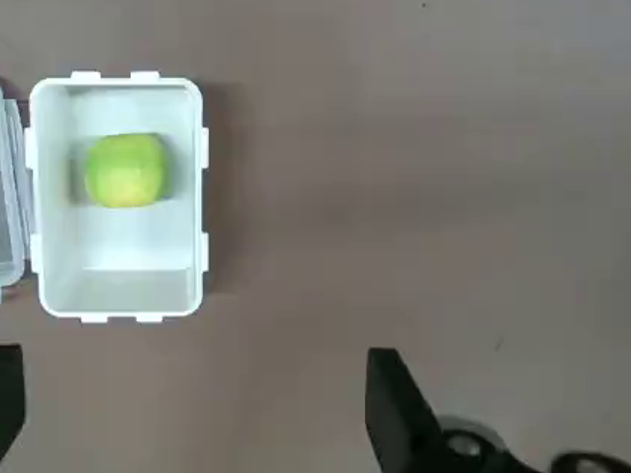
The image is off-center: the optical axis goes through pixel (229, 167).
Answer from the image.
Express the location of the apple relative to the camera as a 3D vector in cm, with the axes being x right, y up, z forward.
(-9.3, -0.3, 52.1)

